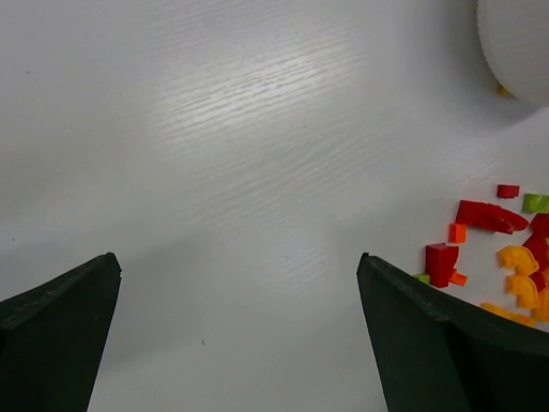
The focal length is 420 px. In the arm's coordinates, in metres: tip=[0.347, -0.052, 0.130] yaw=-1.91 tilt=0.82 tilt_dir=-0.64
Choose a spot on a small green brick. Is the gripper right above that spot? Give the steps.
Small green brick: at (535, 202)
Going straight down, the gripper lands at: (186, 225)
Gap right in the image ≈ 0.301 m
Gap up in the image ≈ 0.004 m
Image right, in the arm's axes = (cos(yaw), sin(yaw)) = (cos(-1.91), sin(-1.91)) = (-0.333, -0.943)
Image up, in the arm's axes = (-sin(yaw), cos(yaw)) = (0.943, -0.333)
Move = gap right × image right + gap up × image up = 0.301 × (-0.333, -0.943) + 0.004 × (0.943, -0.333) = (-0.096, -0.285) m
New position = tip + move = (0.347, -0.052) + (-0.096, -0.285) = (0.251, -0.337) m
Distance to move = √((-0.096)² + (-0.285)²) = 0.301 m
Lined up (within 0.02 m)? 0.301 ≥ 0.02, so no
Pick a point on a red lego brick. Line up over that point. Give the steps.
Red lego brick: at (545, 223)
Going straight down, the gripper lands at: (186, 225)
Gap right in the image ≈ 0.312 m
Gap up in the image ≈ -0.014 m
Image right, in the arm's axes = (cos(yaw), sin(yaw)) = (cos(-1.91), sin(-1.91)) = (-0.333, -0.943)
Image up, in the arm's axes = (-sin(yaw), cos(yaw)) = (0.943, -0.333)
Move = gap right × image right + gap up × image up = 0.312 × (-0.333, -0.943) + (-0.014) × (0.943, -0.333) = (-0.117, -0.290) m
New position = tip + move = (0.347, -0.052) + (-0.117, -0.290) = (0.230, -0.342) m
Distance to move = √((-0.117)² + (-0.290)²) = 0.313 m
Lined up already (within 0.02 m)? 0.313 ≥ 0.02, so no
